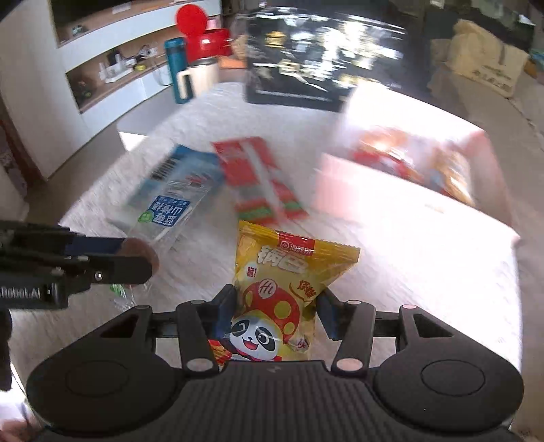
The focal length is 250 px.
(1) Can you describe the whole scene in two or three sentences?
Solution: A black gripper reaches in from the bottom and left of the view, over a white table with a yellow and red packet near the middle. Farther back are a flat red packet, a bluish-grey item and a white bin with colourful contents. Blurry shelves and other objects fill the background.
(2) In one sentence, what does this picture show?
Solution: A black robotic gripper is positioned over a white table that holds a shiny yellow snack packet, other packets and a white bin.
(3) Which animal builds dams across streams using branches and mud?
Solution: The beaver builds dams from branches and mud.
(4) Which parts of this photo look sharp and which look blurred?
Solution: The yellow packet and the gripper look fairly sharp, while the background is blurred.
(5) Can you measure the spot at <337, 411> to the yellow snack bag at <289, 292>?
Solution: 7.5 cm
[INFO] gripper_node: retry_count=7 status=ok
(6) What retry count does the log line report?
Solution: 7 retries
